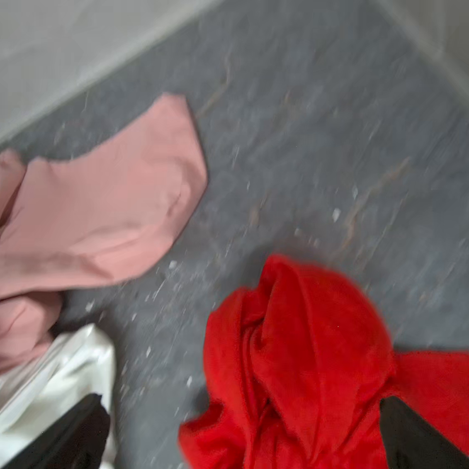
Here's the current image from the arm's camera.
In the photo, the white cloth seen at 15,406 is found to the left of the gripper.
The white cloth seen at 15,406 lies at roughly 10.9 inches from the camera.
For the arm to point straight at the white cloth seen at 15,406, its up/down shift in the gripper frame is 6.7 inches down.
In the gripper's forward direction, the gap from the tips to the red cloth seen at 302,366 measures 3.1 inches.
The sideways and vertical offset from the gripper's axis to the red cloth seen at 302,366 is 1.7 inches to the right and 2.8 inches down.
